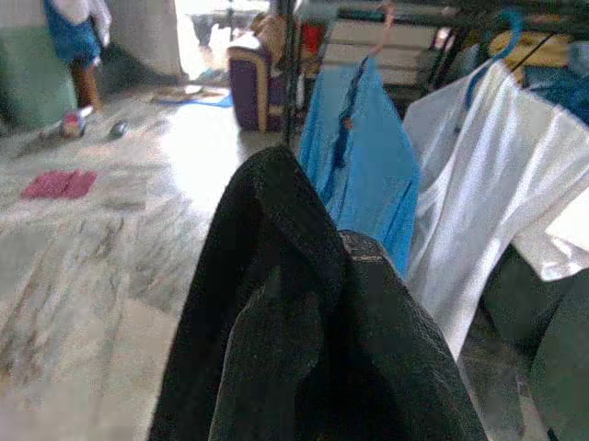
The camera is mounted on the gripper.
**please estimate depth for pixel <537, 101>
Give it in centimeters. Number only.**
50.7

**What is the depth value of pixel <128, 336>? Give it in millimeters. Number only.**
976

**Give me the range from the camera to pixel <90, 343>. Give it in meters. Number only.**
0.951

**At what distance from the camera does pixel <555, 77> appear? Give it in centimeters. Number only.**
92.1

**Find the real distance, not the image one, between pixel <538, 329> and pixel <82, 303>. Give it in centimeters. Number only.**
119.4

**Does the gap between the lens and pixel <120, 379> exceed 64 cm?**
yes

